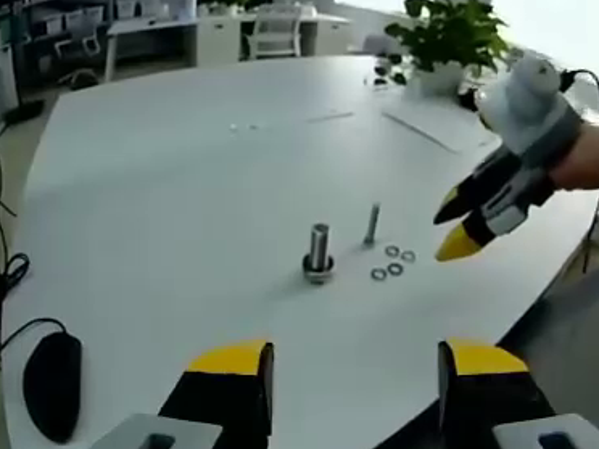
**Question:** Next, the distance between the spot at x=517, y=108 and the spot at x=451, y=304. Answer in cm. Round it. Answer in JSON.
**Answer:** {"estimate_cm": 24}

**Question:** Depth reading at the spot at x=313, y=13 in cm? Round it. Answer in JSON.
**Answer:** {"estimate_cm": 341}

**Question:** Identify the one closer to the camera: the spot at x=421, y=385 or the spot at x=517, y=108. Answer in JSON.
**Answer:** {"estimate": "spot at x=517, y=108"}

